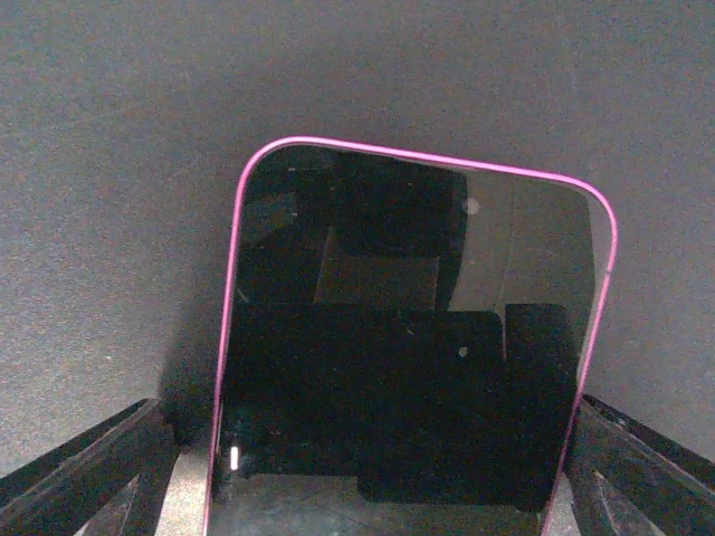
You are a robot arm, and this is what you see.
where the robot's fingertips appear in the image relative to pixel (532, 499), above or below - above
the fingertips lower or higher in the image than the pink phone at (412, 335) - lower
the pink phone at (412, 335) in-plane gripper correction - 0.009 m right, then 0.021 m up
